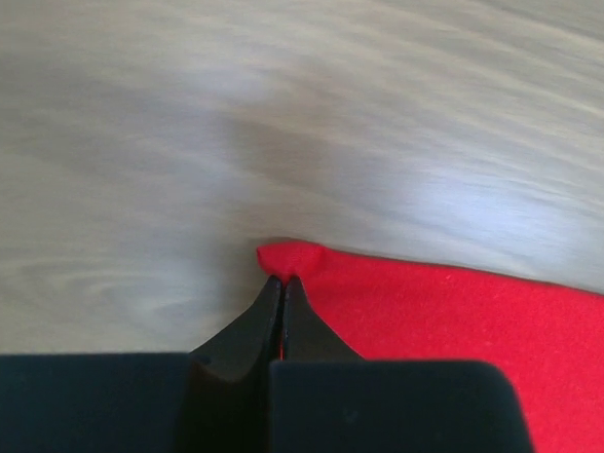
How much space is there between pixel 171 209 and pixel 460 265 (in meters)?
0.11

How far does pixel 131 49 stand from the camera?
5.20 inches

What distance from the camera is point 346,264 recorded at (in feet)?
0.49

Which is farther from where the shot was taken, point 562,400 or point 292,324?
point 562,400

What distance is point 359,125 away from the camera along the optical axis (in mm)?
142

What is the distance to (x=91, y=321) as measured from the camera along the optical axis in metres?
0.15

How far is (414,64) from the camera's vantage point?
0.456 feet

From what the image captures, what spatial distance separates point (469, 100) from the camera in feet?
0.47

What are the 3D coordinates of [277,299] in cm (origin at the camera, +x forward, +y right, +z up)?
(11.9, -0.7, -2.2)

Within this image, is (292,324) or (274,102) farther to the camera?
(274,102)

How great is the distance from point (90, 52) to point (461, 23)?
124 mm

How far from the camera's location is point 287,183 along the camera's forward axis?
14.5cm

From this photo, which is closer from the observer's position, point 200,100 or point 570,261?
point 200,100

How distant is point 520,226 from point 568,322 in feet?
0.15

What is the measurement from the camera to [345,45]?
0.14 metres

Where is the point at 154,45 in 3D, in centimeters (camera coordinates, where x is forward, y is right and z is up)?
(13.2, -4.8, 5.9)

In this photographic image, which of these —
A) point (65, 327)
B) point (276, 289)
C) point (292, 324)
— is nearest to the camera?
point (292, 324)

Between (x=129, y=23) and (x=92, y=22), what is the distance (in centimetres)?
1.2

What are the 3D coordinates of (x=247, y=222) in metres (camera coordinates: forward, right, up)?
(0.147, -0.020, 0.001)

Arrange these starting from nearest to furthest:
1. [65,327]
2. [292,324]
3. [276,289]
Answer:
1. [292,324]
2. [276,289]
3. [65,327]

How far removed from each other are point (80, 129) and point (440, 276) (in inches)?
5.48

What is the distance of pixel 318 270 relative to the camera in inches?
5.89

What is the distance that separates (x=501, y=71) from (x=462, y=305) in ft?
0.28
